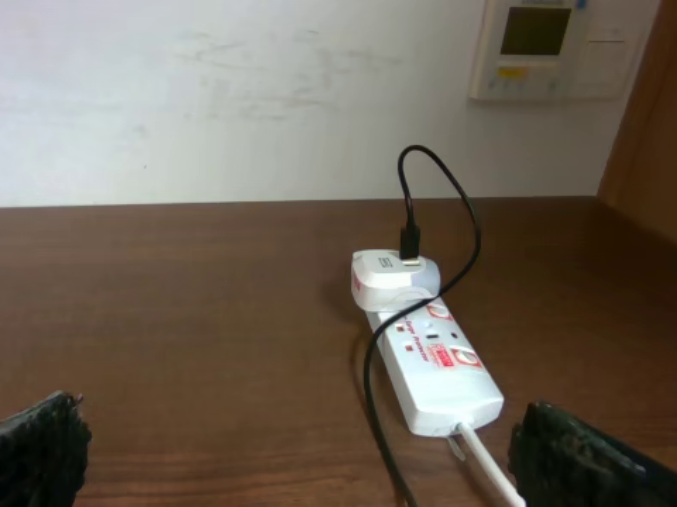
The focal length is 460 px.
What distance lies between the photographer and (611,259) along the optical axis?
0.549 meters

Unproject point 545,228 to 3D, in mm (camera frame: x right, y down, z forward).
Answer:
(265, -32, 612)

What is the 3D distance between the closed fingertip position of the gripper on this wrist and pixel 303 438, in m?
0.216

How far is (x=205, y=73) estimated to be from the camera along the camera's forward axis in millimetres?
526

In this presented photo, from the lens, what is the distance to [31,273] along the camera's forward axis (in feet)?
1.405

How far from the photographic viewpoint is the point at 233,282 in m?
0.444

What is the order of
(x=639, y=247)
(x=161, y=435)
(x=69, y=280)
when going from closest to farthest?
(x=161, y=435) < (x=69, y=280) < (x=639, y=247)

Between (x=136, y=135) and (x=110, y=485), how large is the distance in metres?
0.421

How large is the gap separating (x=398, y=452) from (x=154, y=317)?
229 millimetres

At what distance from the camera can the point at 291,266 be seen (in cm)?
47.9

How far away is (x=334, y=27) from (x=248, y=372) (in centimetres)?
40.8

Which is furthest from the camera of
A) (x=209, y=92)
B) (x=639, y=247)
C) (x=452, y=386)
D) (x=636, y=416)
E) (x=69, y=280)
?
(x=639, y=247)

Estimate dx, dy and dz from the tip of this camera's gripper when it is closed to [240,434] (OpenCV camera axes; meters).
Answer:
(-0.056, 0.082, 0.196)

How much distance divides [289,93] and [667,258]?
48.9cm

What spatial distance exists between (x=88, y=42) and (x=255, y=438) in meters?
0.462

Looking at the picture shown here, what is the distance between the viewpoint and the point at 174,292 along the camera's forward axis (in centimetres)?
42.1

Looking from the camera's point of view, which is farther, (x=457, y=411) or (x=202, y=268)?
(x=202, y=268)

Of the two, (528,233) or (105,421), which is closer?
(105,421)

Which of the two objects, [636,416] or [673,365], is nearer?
[636,416]

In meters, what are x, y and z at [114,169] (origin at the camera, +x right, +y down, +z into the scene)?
(-0.284, -0.106, 0.559)

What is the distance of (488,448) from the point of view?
300 millimetres

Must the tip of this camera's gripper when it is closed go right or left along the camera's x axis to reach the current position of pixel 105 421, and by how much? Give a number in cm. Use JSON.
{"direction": "left", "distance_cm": 14.5}

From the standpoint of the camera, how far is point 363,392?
33.3 centimetres

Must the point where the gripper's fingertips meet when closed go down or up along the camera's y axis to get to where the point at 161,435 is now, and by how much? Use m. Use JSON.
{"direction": "down", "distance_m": 0.082}

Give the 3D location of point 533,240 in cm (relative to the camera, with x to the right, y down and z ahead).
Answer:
(23.8, -1.6, 57.9)

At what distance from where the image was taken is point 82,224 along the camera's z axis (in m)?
0.525

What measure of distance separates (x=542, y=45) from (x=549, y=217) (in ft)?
0.725
